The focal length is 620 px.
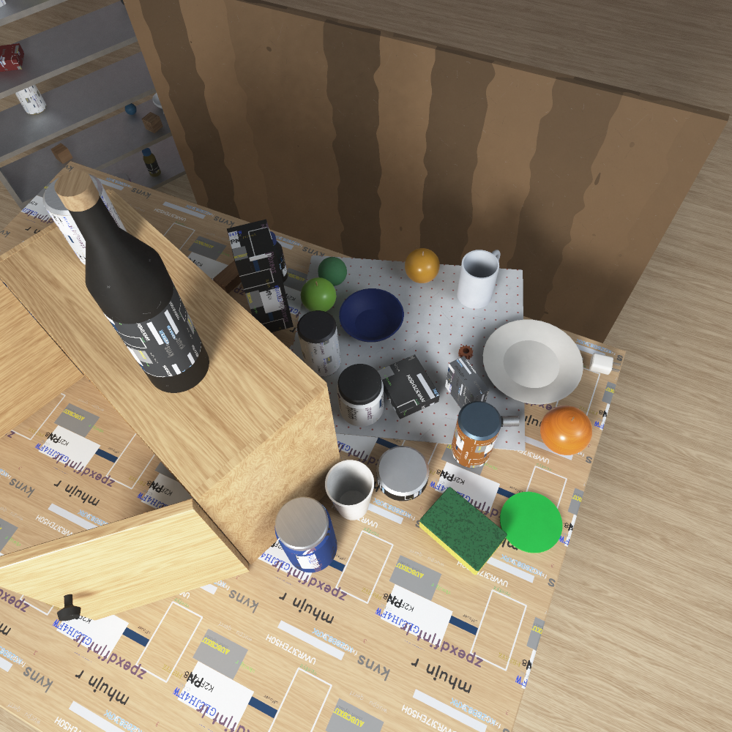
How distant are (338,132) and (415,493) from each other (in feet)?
2.984

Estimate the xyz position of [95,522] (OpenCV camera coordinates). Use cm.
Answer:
(-43.7, 25.3, 100.0)

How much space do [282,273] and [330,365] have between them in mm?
240

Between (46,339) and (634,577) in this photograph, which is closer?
(46,339)

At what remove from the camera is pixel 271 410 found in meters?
0.737

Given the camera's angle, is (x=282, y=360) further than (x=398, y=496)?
No

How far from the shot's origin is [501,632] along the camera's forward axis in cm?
89.9

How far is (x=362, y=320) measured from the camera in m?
1.174

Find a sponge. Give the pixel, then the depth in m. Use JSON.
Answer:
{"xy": [462, 530], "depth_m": 0.942}

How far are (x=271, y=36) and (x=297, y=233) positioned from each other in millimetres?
628

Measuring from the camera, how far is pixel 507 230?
1487mm

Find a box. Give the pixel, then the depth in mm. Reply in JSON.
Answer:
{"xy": [260, 274], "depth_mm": 1028}

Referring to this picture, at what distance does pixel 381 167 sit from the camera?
1496mm

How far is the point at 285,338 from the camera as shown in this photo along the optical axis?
45.93 inches

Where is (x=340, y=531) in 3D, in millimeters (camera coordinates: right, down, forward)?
(-41, 262, 980)

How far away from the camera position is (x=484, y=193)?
142.3 centimetres

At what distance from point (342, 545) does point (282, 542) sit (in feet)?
0.484

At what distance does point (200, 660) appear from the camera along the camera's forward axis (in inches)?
35.13

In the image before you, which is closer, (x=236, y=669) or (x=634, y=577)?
(x=236, y=669)
